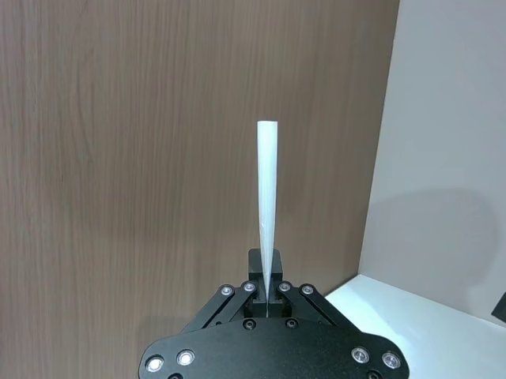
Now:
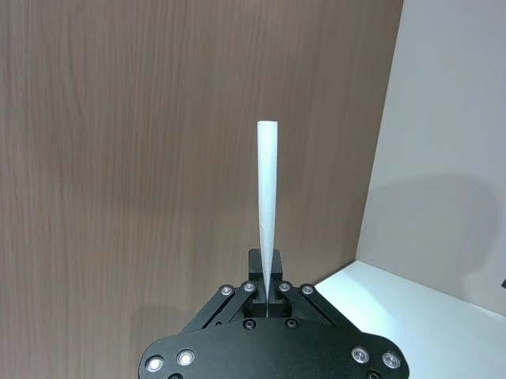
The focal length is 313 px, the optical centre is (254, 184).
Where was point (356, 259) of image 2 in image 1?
[359, 272]
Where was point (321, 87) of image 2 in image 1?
[319, 108]
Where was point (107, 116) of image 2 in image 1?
[114, 153]
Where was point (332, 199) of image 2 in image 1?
[333, 215]
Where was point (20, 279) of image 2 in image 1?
[33, 312]
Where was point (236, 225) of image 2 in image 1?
[239, 247]
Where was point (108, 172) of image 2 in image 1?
[115, 206]
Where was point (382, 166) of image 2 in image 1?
[382, 180]
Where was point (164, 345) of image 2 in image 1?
on the gripper
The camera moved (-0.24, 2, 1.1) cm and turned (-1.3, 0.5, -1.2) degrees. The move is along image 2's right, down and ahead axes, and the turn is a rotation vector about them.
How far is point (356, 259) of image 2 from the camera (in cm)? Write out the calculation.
In image 1: (359, 272)
Lens distortion: small
Without the rotation = (359, 272) rotated by (1.3, -0.5, 1.2) degrees = (354, 266)
Disparity in y = 266 − 259 = 7 px, too small to triangulate
Estimated depth ≈ 72.3 cm
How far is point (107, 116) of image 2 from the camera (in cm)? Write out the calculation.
In image 1: (114, 153)
Lens distortion: small
Without the rotation = (114, 153) rotated by (1.3, -0.5, 1.2) degrees = (111, 143)
Disparity in y = 143 − 116 = 27 px
Pixels from centre = 143 − 184 = -41 px
Depth = (focal length × move down − pixels from centre × move ahead) / disparity = (313 × 2 − (-41) × 1.1) / 27 = (626 − (-45.1)) / 27 = 671.1 / 27 = 24.9 cm
